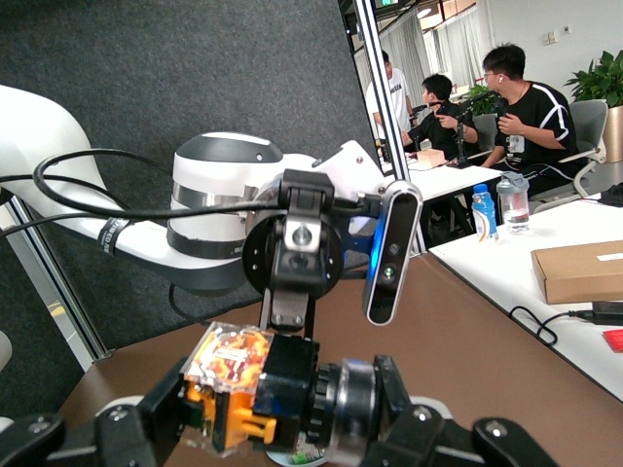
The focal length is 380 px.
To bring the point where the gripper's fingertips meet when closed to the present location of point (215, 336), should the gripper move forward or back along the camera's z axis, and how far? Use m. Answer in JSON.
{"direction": "back", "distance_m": 0.023}

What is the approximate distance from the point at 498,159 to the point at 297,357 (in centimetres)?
307.3

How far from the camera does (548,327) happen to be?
803mm

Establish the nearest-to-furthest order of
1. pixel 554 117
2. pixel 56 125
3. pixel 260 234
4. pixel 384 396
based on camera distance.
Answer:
1. pixel 384 396
2. pixel 260 234
3. pixel 56 125
4. pixel 554 117

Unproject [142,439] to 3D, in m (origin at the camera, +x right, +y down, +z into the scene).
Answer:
(-0.045, 0.054, 0.099)

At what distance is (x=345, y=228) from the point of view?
27.1cm

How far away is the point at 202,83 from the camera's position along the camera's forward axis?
3.917 feet

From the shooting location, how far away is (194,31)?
1159 millimetres

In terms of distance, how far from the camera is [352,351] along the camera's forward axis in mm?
922

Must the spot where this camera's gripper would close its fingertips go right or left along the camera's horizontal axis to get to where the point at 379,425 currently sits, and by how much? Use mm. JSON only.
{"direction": "right", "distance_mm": 33}

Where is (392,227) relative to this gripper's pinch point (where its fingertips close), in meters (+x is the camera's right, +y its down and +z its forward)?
(0.064, -0.065, 0.092)

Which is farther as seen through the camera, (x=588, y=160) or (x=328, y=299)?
(x=588, y=160)

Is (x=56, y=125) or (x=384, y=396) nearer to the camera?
(x=384, y=396)

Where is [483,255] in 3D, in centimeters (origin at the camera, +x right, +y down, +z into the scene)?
(53.5, 6.3, 118.5)

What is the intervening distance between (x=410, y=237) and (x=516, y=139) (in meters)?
2.736

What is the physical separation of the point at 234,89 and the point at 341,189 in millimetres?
1076

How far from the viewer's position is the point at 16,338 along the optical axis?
1.069m

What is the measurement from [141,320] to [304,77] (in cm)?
102.4

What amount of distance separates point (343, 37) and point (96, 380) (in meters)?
1.341

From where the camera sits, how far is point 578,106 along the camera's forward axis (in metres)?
2.589

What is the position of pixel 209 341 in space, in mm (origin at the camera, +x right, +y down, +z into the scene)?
(-38, 39, 138)

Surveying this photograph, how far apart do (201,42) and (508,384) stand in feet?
4.036

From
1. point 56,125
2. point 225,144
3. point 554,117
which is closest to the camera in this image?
point 225,144

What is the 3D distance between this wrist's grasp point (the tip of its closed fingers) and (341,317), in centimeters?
94.7

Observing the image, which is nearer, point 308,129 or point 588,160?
point 308,129

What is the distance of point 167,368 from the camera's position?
3.605 feet

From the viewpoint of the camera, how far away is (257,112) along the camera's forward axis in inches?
49.04
